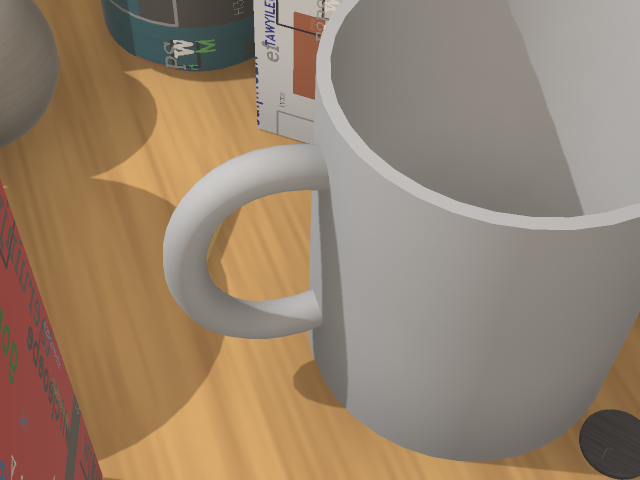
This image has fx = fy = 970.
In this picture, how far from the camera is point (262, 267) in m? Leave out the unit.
0.288
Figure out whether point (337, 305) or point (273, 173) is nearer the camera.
point (273, 173)
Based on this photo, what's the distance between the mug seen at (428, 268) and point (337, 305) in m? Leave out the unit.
0.042
